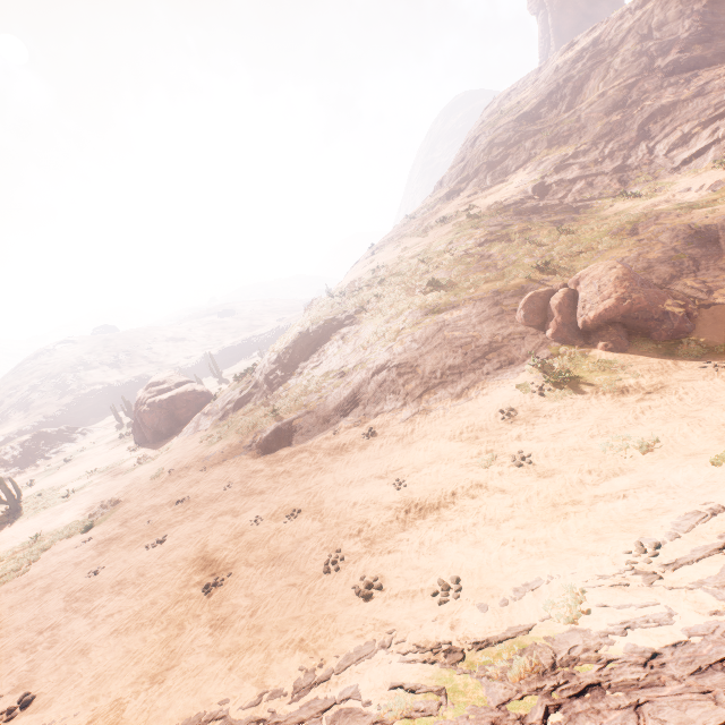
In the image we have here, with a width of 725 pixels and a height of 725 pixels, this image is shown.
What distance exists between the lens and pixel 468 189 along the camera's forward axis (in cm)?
3584

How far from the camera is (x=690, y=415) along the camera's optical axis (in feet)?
31.4

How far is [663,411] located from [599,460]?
2.78m

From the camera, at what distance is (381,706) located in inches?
178

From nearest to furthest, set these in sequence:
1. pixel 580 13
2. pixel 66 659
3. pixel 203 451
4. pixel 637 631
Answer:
1. pixel 637 631
2. pixel 66 659
3. pixel 203 451
4. pixel 580 13

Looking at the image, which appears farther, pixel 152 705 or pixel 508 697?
pixel 152 705

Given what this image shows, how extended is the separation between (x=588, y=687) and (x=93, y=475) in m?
32.9

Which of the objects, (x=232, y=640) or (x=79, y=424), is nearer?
(x=232, y=640)

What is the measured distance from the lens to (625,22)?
37688 millimetres

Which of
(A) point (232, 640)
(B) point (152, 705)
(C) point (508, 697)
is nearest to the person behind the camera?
(C) point (508, 697)

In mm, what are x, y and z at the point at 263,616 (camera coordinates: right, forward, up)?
(-2243, 8203, -5755)

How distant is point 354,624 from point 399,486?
4772 millimetres

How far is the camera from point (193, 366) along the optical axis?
239 ft

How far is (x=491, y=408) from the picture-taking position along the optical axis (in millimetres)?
13234

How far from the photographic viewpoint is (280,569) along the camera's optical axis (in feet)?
31.6

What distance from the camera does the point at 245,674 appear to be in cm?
662

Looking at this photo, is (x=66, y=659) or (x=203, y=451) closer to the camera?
(x=66, y=659)

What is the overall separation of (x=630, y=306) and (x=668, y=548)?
9.88m

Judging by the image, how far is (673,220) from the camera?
675 inches

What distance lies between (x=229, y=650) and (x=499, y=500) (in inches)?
271

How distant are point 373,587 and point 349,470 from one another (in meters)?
5.65

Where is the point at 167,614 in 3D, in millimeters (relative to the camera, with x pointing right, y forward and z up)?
(-5142, 9539, -6633)

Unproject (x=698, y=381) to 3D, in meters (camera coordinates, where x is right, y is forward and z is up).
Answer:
(9.91, 10.70, -0.55)
